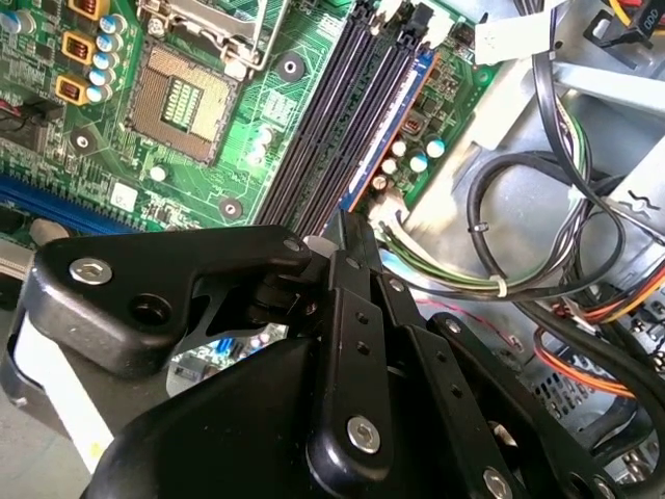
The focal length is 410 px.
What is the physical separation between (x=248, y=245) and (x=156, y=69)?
0.401 ft

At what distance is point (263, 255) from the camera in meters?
0.099

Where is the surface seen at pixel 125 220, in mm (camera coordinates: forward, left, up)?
(215, 108, 15)

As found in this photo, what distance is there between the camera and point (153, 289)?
0.243 feet

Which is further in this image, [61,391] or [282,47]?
[282,47]

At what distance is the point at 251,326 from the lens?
0.108 m

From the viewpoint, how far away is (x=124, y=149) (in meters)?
0.197

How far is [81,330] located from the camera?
65 mm

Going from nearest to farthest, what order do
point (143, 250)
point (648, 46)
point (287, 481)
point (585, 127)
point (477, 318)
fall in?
point (287, 481), point (143, 250), point (648, 46), point (585, 127), point (477, 318)

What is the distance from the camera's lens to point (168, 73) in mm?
178

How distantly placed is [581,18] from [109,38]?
0.197 meters

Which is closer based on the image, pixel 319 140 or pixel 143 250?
pixel 143 250

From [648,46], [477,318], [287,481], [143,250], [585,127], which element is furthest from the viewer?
[477,318]

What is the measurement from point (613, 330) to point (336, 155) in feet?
0.522

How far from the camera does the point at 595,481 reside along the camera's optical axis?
3.00 inches

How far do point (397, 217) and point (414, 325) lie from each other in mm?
90

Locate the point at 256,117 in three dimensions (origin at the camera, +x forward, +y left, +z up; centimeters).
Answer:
(18.8, 3.5, 6.0)

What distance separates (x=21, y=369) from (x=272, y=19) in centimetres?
15.0

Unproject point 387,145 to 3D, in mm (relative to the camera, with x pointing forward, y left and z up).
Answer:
(158, -21, 40)

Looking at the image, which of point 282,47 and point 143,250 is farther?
point 282,47

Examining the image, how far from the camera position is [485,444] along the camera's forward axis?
71 millimetres

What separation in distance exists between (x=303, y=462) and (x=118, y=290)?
0.042 meters

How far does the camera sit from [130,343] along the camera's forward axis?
6.4 centimetres
